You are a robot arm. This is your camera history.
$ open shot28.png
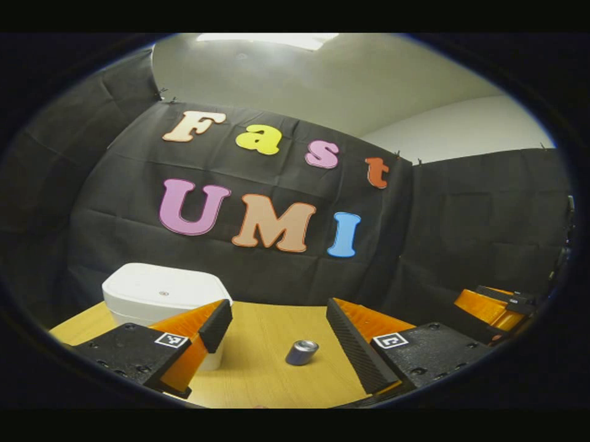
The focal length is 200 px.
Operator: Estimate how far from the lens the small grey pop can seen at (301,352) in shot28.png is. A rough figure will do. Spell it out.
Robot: Thirty-nine centimetres.
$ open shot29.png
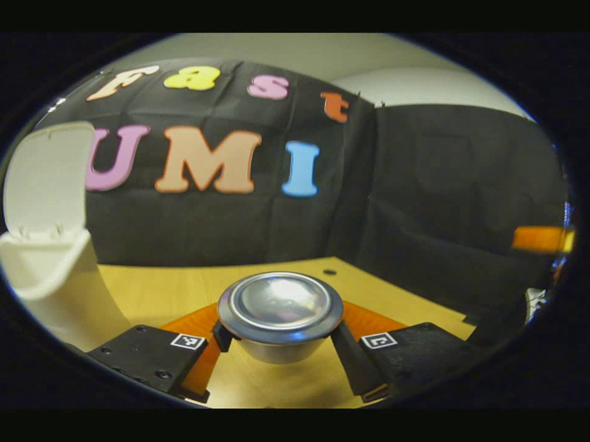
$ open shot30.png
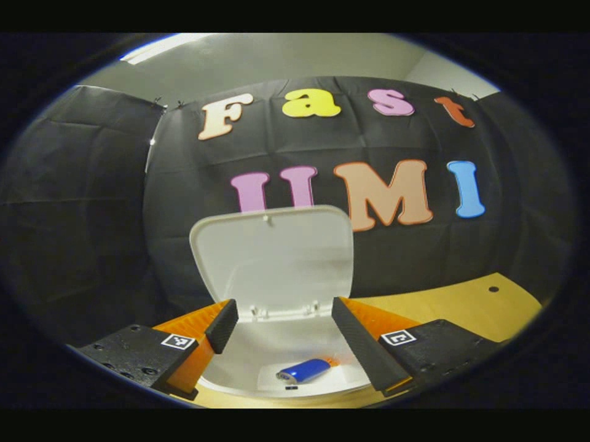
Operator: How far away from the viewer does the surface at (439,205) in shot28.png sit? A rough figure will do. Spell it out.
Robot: Seventy-eight centimetres.
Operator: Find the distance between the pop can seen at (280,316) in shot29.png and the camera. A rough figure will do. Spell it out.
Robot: Ten centimetres.
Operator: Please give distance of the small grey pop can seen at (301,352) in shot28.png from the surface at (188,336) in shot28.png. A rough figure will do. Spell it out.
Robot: Forty-five centimetres.
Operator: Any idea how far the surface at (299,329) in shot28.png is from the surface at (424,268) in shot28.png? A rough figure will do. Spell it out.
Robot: Sixty-five centimetres.
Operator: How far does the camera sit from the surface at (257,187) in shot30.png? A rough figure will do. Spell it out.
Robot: Sixty-six centimetres.
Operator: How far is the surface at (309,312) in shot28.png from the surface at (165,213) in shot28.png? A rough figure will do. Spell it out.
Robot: Eighty-one centimetres.
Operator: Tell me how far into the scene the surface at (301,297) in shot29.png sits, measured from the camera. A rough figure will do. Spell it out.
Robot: Eleven centimetres.
